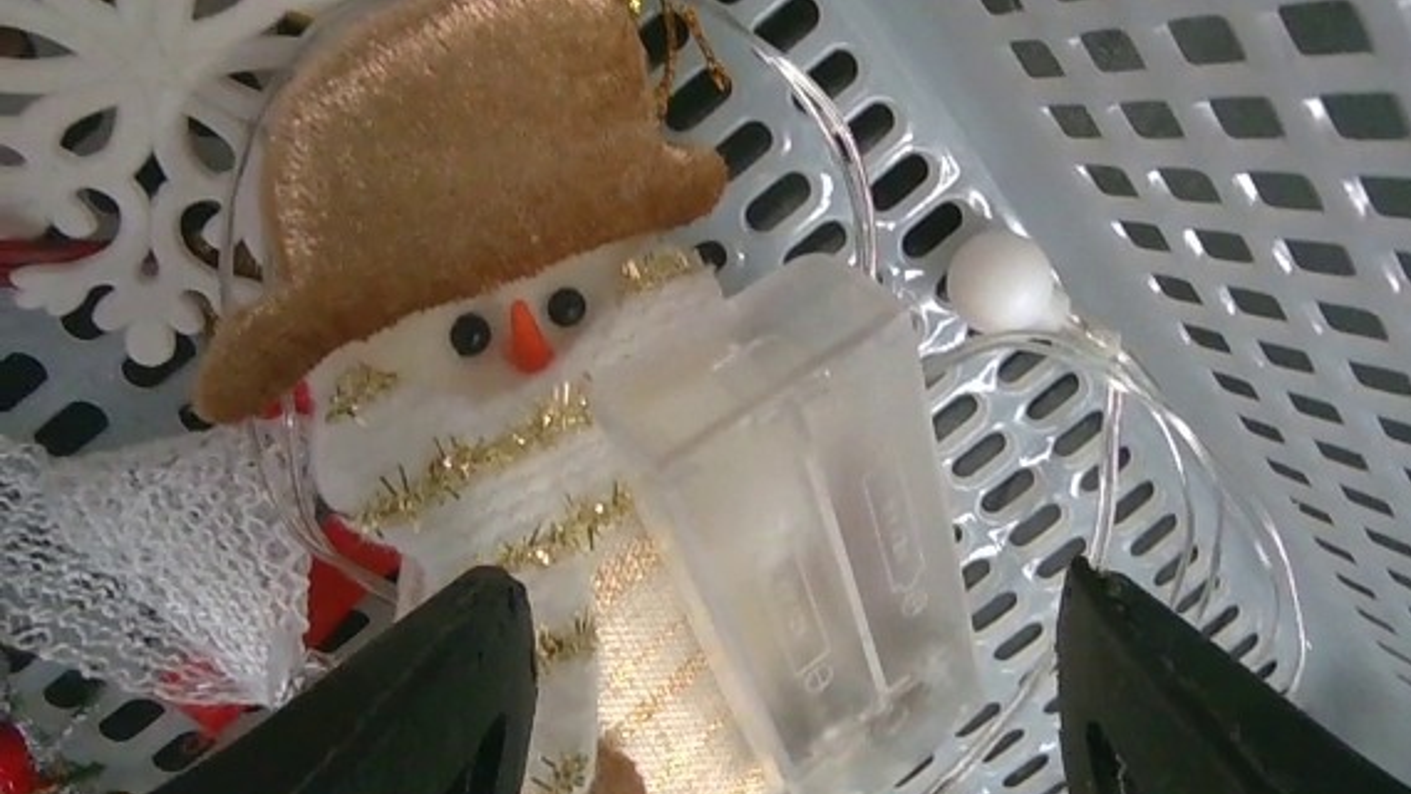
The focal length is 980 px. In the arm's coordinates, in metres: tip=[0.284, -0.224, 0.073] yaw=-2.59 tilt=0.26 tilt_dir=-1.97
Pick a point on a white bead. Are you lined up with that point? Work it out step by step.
White bead: at (1005, 286)
Going straight down, the gripper lands at: (781, 555)
Offset right in the picture ≈ 0.039 m
Offset up in the picture ≈ 0.018 m
Picture right, in the arm's axes = (cos(yaw), sin(yaw)) = (cos(-2.59), sin(-2.59)) = (-0.852, -0.524)
Picture up, in the arm's axes = (-sin(yaw), cos(yaw)) = (0.524, -0.852)
Move = offset right * picture right + offset up * picture up = 0.039 * (-0.852, -0.524) + 0.018 * (0.524, -0.852) = (-0.024, -0.036) m
New position = tip + move = (0.284, -0.224) + (-0.024, -0.036) = (0.260, -0.260) m
Distance to move = sqrt((-0.024)^2 + (-0.036)^2) = 0.043 m
Lined up (within 0.02 m)? 0.043 >= 0.02, so no
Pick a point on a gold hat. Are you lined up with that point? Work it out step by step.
Gold hat: at (460, 145)
Going straight down, the gripper lands at: (781, 555)
Offset right in the picture ≈ -0.032 m
Offset up in the picture ≈ 0.043 m
Picture right, in the arm's axes = (cos(yaw), sin(yaw)) = (cos(-2.59), sin(-2.59)) = (-0.852, -0.524)
Picture up, in the arm's axes = (-sin(yaw), cos(yaw)) = (0.524, -0.852)
Move = offset right * picture right + offset up * picture up = -0.032 * (-0.852, -0.524) + 0.043 * (0.524, -0.852) = (0.050, -0.020) m
New position = tip + move = (0.284, -0.224) + (0.050, -0.020) = (0.334, -0.244) m
Distance to move = sqrt(0.050^2 + (-0.020)^2) = 0.054 m
Lined up (within 0.02 m)? 0.054 >= 0.02, so no
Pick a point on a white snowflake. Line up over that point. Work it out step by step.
White snowflake: at (140, 58)
Going straight down, the gripper lands at: (781, 555)
Offset right in the picture ≈ -0.064 m
Offset up in the picture ≈ 0.052 m
Picture right, in the arm's axes = (cos(yaw), sin(yaw)) = (cos(-2.59), sin(-2.59)) = (-0.852, -0.524)
Picture up, in the arm's axes = (-sin(yaw), cos(yaw)) = (0.524, -0.852)
Move = offset right * picture right + offset up * picture up = -0.064 * (-0.852, -0.524) + 0.052 * (0.524, -0.852) = (0.082, -0.011) m
New position = tip + move = (0.284, -0.224) + (0.082, -0.011) = (0.366, -0.235) m
Distance to move = sqrt(0.082^2 + (-0.011)^2) = 0.083 m
Lined up to begin with (within 0.02 m)? 0.083 >= 0.02, so no
